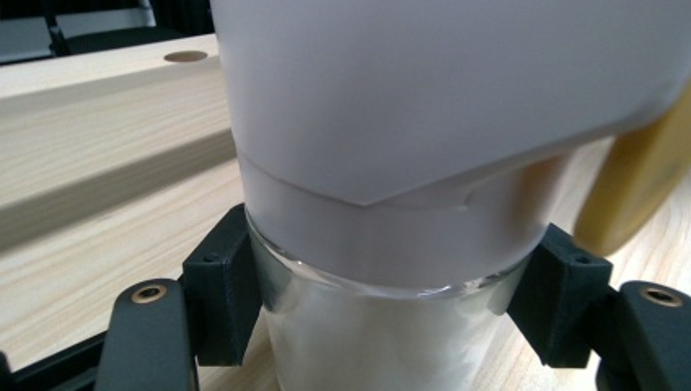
[INFO] camera depth of the jar at pixel (408, 204): 5.6 cm.
[INFO] depth of the spot at pixel (365, 300): 6.8 cm.
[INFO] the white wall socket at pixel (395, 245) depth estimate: No white wall socket visible.
